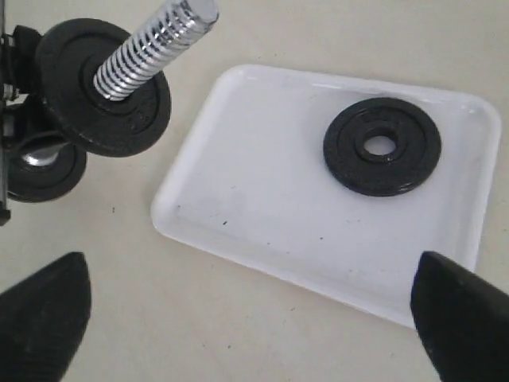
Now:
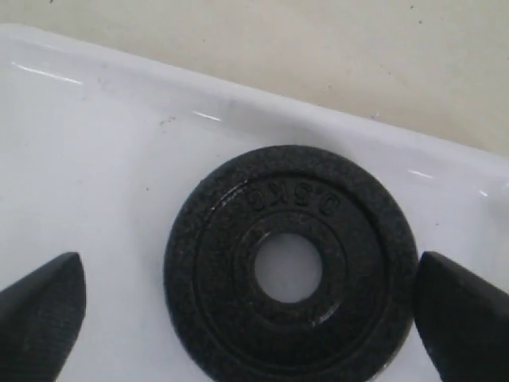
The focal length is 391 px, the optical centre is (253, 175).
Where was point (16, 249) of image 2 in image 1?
[251, 145]
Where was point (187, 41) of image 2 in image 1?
[321, 67]
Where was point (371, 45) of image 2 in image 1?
[403, 62]
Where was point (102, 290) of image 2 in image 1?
[287, 157]
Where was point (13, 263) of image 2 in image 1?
[250, 150]
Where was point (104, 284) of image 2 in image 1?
[288, 155]
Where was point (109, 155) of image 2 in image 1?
[289, 109]
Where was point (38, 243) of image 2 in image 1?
[260, 142]
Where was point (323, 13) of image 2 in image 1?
[381, 52]
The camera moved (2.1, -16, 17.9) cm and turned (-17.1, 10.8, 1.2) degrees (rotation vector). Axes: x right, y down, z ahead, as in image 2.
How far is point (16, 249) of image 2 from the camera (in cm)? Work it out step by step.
Match in image 1: (251, 145)
Lens distortion: small
With the camera's turn undone = (251, 145) rotated by (17.1, -10.8, -1.2) degrees = (171, 20)
Parallax in y = 20 - 249 = -229 px
Pixels from centre = 20 - 175 = -155 px
Depth = (focal length × move down - pixels from centre × move ahead) / parallax = (391 × (-16) - (-155) × 17.9) / (-229) = (-6256 - (-2774.5)) / (-229) = -3481.5 / (-229) = 15.2 cm
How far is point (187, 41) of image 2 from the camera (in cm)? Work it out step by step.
Match in image 1: (321, 67)
Lens distortion: small
With the camera's turn undone = (321, 67) rotated by (17.1, -10.8, -1.2) degrees = (246, -73)
Parallax in y = -73 - 41 = -114 px
Pixels from centre = -73 - 175 = -248 px
Depth = (focal length × move down - pixels from centre × move ahead) / parallax = (391 × (-16) - (-248) × 17.9) / (-114) = (-6256 - (-4439.2)) / (-114) = -1816.8 / (-114) = 15.9 cm
